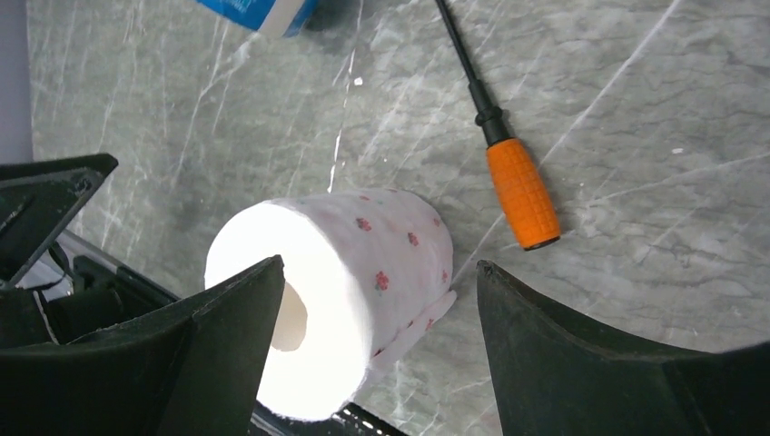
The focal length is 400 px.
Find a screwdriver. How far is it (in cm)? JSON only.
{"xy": [519, 186], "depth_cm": 21.9}
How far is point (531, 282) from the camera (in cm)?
24.9
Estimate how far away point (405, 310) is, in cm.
20.3
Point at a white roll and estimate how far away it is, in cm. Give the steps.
Position in the image: (361, 241)
Edges: (300, 199), (381, 376)
Span in the image = √((381 − 300)² + (376 − 199)²) = 195 px
Real span ≈ 9.3 cm
Distance from the camera = focal length × real span / span in the image = 400 × 9.3 / 195 = 19.1 cm
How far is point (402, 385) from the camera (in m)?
0.306
